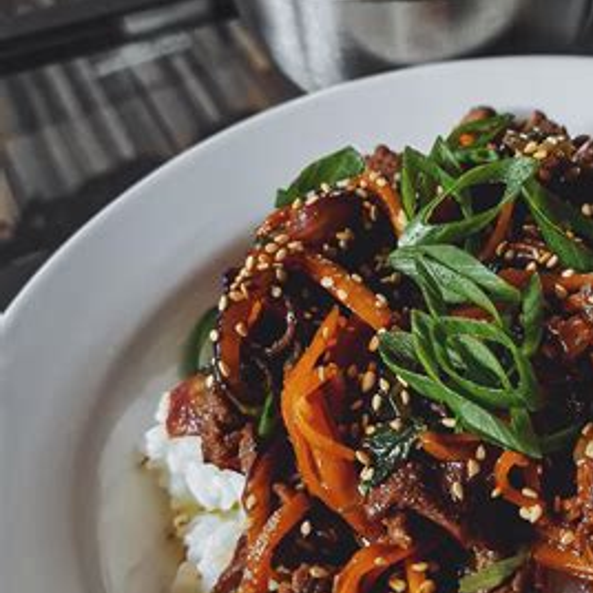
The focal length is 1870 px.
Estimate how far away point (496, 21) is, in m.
0.535
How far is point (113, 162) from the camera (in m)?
0.568
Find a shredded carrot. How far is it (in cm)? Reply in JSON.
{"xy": [321, 432], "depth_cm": 40.4}
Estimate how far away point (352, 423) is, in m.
0.410
